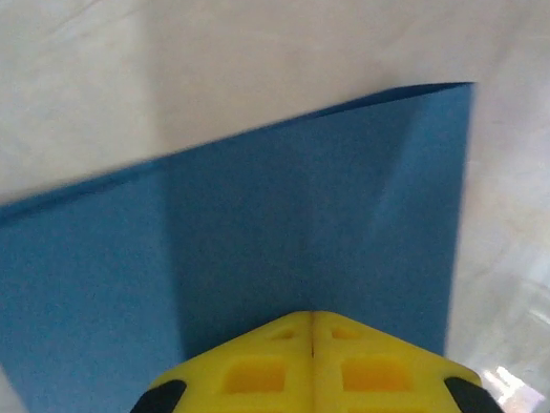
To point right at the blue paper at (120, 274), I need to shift 30mm left and 31mm up.
